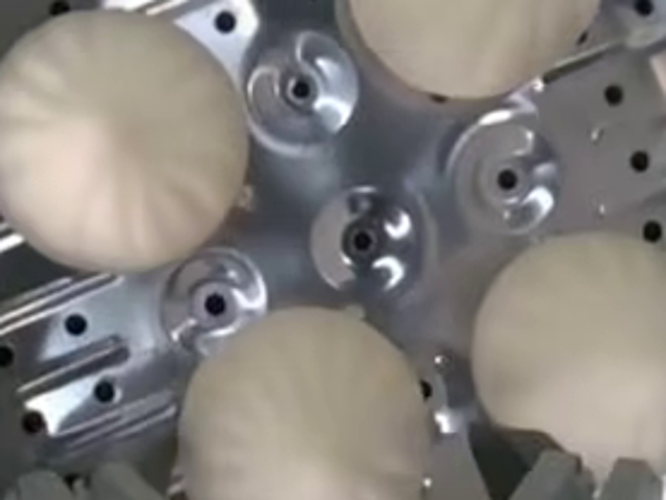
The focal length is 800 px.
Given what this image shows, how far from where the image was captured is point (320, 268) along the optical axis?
0.254m

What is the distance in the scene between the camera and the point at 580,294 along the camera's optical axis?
0.748 feet

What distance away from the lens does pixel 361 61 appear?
10.03 inches

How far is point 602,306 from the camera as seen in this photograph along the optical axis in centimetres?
22.6

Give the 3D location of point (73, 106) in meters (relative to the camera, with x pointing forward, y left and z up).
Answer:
(0.203, 0.067, 0.037)

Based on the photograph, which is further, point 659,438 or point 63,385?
point 63,385

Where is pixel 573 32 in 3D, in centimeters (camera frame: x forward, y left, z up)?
(22.4, -6.7, 6.0)

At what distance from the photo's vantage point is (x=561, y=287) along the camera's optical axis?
230 millimetres

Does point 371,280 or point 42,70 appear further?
point 371,280

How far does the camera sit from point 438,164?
0.257m

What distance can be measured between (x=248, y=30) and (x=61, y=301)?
0.105 meters

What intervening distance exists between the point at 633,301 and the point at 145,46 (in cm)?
15.2

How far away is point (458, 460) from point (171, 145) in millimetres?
145

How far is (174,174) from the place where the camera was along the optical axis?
211mm

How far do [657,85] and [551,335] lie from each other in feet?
0.314

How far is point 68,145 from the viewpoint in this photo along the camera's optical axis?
0.666 feet

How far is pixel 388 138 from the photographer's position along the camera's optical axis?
0.256 metres

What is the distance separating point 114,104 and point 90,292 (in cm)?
7.0

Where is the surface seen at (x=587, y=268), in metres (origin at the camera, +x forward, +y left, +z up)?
(0.231, -0.073, -0.005)

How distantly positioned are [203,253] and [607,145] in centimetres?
13.5
